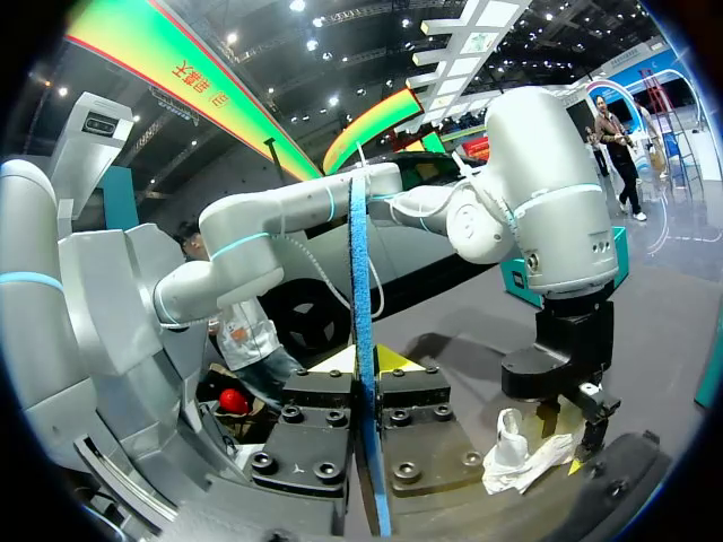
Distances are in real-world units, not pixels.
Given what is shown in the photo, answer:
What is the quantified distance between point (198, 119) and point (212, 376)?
5263mm

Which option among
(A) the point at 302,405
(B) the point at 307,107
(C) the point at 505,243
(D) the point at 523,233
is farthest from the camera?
(B) the point at 307,107

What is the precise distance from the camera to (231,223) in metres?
0.363

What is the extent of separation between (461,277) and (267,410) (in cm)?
249.4

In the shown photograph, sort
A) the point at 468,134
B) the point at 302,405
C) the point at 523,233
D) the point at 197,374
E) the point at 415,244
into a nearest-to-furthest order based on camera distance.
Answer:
the point at 302,405
the point at 523,233
the point at 197,374
the point at 415,244
the point at 468,134

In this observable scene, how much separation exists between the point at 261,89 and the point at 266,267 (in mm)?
5557

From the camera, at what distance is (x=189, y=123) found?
362.3 centimetres

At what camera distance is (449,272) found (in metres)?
2.727

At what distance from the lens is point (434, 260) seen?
2.697 m

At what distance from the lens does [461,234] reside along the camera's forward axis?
0.947 feet

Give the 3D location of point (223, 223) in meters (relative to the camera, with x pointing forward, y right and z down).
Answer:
(0.356, -0.242, -0.065)

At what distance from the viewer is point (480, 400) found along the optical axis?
38.1 centimetres

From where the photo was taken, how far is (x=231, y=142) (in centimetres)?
492.2

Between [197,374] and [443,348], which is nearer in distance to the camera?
[197,374]

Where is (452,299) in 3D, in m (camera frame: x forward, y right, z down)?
(0.910, 0.355, 0.157)

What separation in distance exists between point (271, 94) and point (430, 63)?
13.667 feet

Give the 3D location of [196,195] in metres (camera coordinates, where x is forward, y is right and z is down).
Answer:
(5.055, -4.467, -1.724)

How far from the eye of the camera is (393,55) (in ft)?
13.728

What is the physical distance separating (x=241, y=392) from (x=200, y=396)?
359 mm

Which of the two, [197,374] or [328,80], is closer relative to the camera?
[197,374]

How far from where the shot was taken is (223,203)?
363mm

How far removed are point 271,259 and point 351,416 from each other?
0.364 m

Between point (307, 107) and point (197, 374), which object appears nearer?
point (197, 374)
